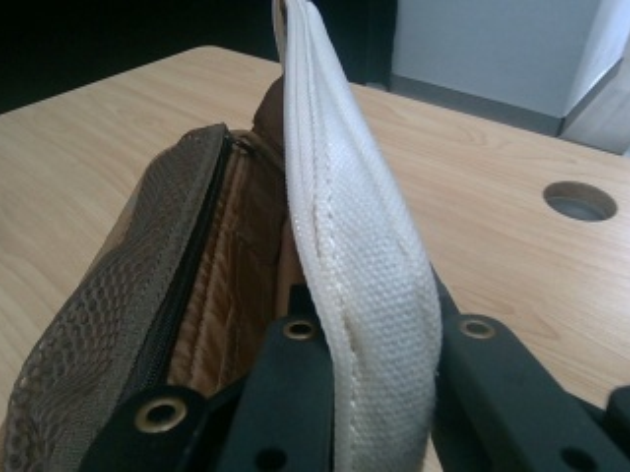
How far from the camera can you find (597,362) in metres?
0.21

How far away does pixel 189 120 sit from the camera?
17.67 inches

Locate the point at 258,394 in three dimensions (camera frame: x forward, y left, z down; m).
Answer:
(0.059, 0.008, 0.022)

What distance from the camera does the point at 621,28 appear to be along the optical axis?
5.508 feet

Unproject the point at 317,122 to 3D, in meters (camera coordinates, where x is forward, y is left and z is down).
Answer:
(0.086, -0.001, -0.023)

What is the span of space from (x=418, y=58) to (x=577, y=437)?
195.7 centimetres

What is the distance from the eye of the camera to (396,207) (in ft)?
0.27

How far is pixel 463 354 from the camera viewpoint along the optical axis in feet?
0.22

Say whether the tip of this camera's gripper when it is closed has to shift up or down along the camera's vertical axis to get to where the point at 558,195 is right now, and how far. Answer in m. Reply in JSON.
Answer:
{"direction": "up", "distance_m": 0.038}

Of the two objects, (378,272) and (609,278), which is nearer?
(378,272)

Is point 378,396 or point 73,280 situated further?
point 73,280

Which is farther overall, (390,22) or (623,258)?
(390,22)

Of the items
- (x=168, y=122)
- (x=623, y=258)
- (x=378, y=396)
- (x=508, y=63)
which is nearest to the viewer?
(x=378, y=396)

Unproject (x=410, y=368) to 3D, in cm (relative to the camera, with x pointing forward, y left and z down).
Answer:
(7.1, -1.6, 2.2)

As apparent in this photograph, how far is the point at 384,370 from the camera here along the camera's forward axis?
0.07 m

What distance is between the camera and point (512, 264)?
265 mm

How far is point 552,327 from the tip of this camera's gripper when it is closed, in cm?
17.0

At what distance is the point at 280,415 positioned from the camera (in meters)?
0.06

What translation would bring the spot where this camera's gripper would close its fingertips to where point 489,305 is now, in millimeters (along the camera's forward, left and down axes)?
(129, -88, 33)

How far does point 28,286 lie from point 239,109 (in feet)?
0.89

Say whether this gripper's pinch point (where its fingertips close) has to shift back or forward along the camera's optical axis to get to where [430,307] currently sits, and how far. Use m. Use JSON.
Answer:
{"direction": "back", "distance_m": 0.038}

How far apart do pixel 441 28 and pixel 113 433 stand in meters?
1.89

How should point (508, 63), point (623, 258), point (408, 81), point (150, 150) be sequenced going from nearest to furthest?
1. point (623, 258)
2. point (150, 150)
3. point (508, 63)
4. point (408, 81)

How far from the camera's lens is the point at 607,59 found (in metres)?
1.72

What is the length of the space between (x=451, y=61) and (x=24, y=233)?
1.73 meters

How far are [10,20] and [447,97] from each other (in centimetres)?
152.1
